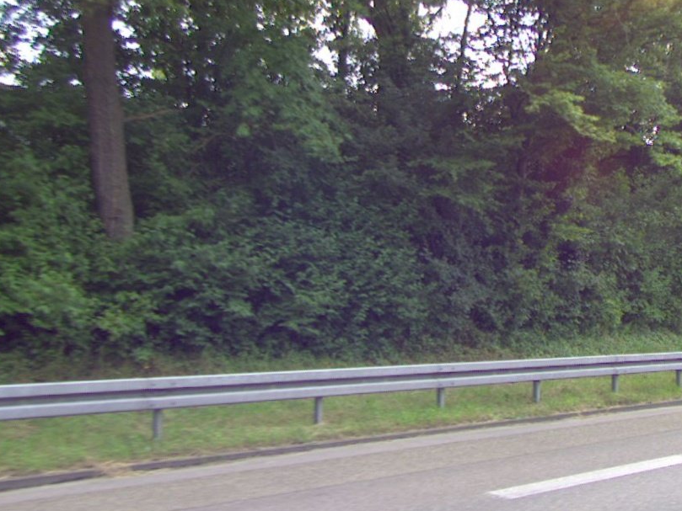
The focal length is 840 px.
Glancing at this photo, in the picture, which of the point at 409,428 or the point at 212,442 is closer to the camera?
the point at 212,442

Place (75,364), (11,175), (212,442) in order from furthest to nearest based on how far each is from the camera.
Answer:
(11,175) → (75,364) → (212,442)

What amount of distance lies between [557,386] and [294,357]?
4387mm

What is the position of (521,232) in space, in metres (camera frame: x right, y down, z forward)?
(3.58, -0.43, 16.39)

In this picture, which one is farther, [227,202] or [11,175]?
[227,202]

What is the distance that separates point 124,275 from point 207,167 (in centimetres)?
411

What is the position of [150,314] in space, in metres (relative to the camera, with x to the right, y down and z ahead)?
(-2.77, 0.83, 12.37)

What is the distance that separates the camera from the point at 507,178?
16359 mm

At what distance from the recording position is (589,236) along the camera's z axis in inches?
753

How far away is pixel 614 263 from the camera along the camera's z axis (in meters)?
19.5

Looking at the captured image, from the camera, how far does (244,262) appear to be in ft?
40.8

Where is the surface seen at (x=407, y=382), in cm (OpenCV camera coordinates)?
(85, 154, 1046)

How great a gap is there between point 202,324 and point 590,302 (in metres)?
9.86

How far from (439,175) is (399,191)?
135 cm

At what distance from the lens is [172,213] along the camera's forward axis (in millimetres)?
13198

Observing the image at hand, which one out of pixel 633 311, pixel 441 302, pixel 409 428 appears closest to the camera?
pixel 409 428

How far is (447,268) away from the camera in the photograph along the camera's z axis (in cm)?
1493

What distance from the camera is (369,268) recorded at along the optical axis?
1397 centimetres

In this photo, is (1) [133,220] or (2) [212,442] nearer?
(2) [212,442]

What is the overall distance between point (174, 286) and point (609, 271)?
11.3m

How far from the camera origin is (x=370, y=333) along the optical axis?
14.5 meters

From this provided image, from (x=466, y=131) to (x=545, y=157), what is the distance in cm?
341

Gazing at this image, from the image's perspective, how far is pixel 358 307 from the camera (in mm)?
14105
